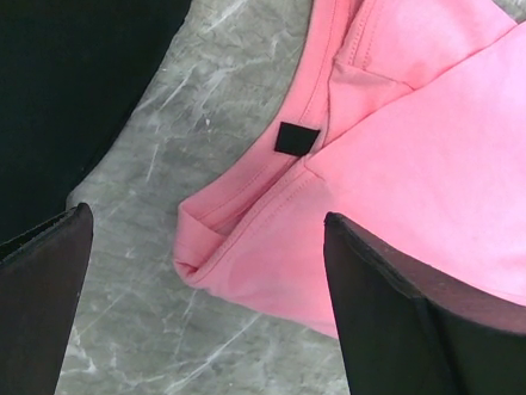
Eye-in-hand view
Operator: If I flick the pink cloth at column 460, row 117 sideways toward whichever left-or-right border of the image is farthest, does it go right or left?
Robot: left
Operator: Pulling the pink cloth at column 460, row 117 toward the side edge of the photo it's farthest from: left or right?
Robot: left
